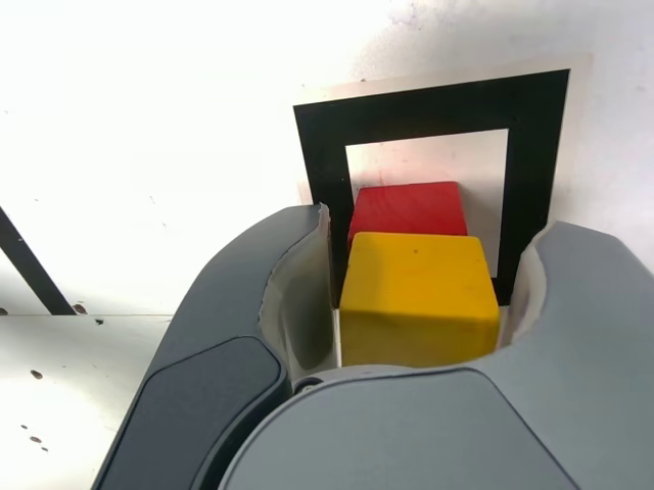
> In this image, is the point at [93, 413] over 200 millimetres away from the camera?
yes
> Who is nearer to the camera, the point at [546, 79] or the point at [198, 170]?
the point at [546, 79]
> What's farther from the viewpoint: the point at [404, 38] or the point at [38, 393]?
the point at [38, 393]
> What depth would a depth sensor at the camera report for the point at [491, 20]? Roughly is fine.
128 millimetres
